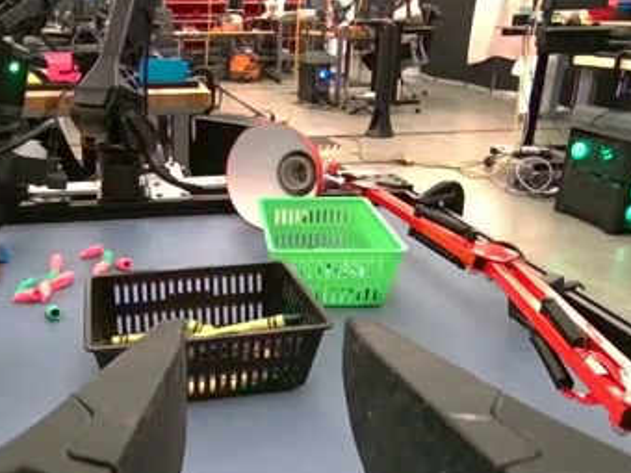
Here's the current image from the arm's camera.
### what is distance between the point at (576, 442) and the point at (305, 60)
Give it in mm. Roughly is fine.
I get 4667 mm.

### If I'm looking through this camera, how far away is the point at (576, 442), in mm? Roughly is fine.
Around 68 mm.

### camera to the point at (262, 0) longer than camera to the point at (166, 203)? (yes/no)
yes

